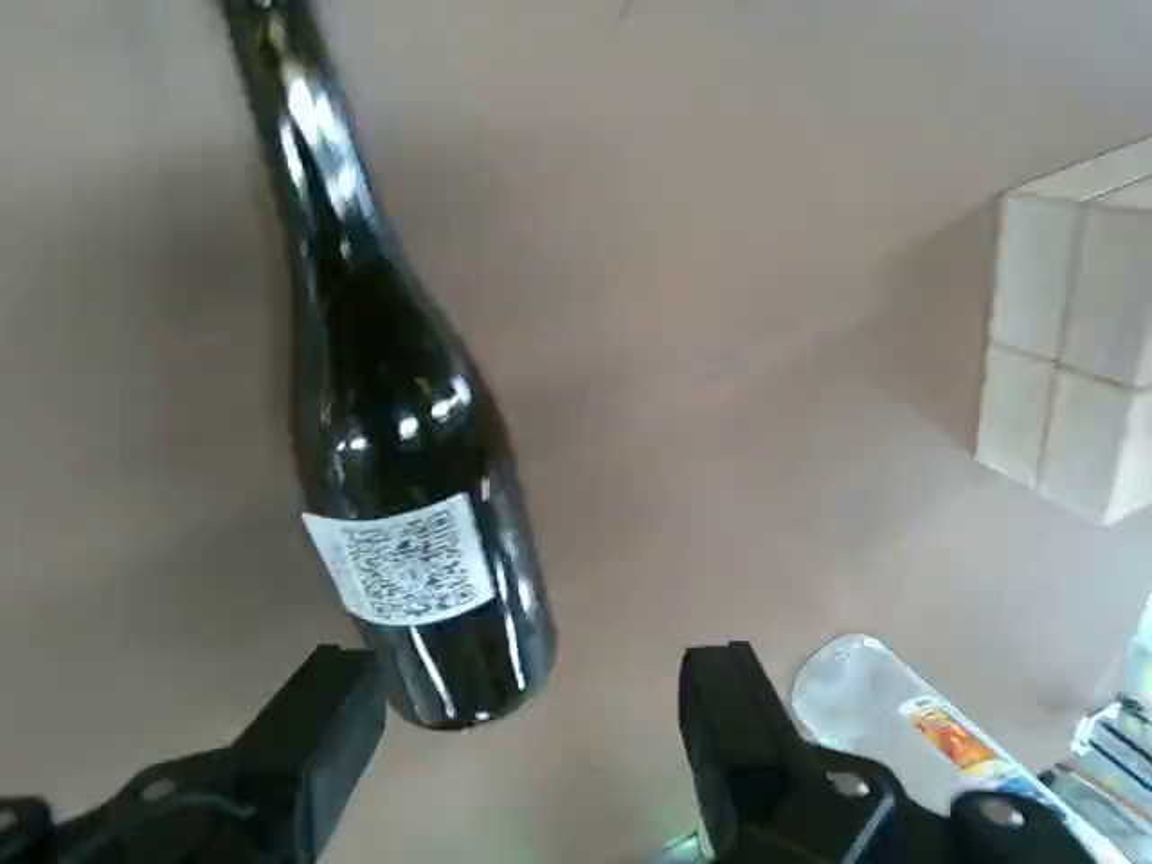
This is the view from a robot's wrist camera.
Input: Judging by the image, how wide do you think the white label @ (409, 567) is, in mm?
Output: 59 mm
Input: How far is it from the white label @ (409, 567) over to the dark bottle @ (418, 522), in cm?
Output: 1.9 cm
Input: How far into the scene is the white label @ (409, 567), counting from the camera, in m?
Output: 0.260 m
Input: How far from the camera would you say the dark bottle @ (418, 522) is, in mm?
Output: 254 mm
